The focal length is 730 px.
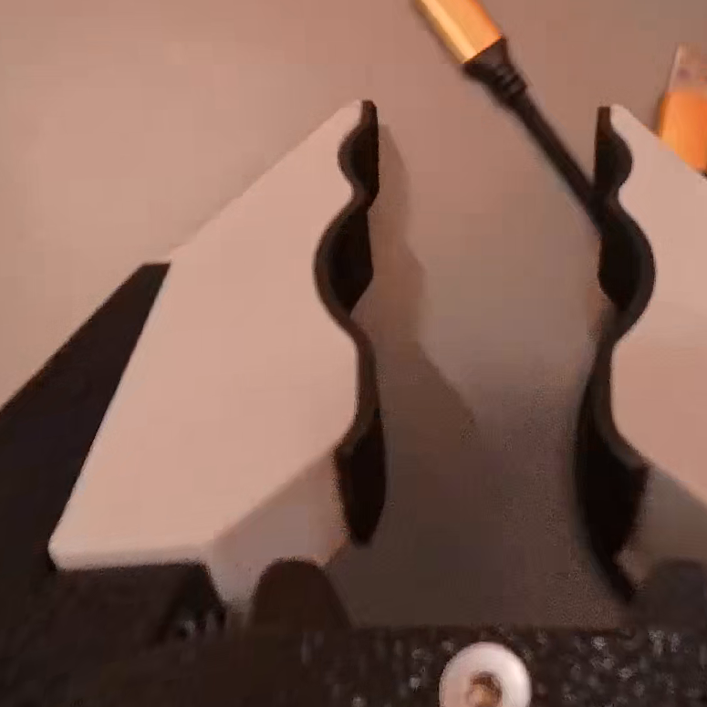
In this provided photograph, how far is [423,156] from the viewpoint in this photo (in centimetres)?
15.6

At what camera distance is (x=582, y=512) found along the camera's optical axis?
0.160 m

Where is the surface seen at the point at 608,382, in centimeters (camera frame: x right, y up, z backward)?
(2.7, -0.3, -7.7)

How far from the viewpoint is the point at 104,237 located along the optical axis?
0.158 meters

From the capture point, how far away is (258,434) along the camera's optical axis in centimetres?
7.9

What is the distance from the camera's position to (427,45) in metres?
0.153

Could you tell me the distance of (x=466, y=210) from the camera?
15.6cm

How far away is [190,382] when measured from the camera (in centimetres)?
8.5

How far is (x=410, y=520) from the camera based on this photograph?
0.162 metres
